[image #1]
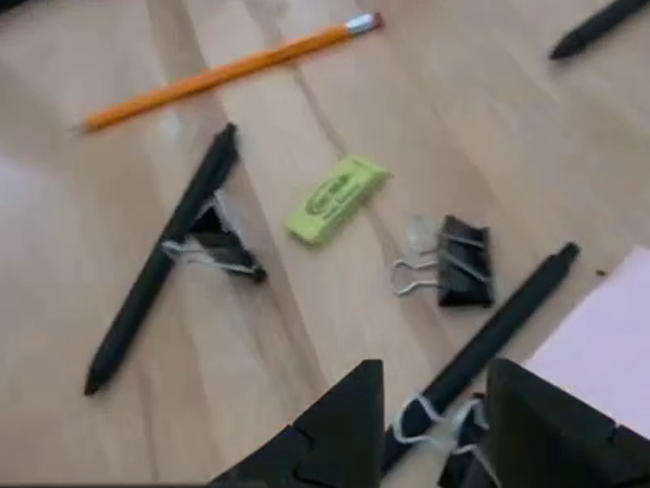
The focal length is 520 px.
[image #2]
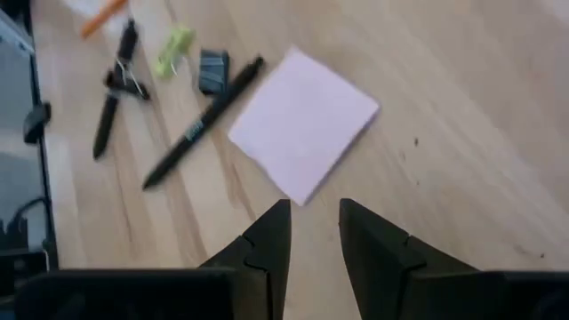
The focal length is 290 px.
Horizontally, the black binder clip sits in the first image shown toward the right.
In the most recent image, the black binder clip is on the left.
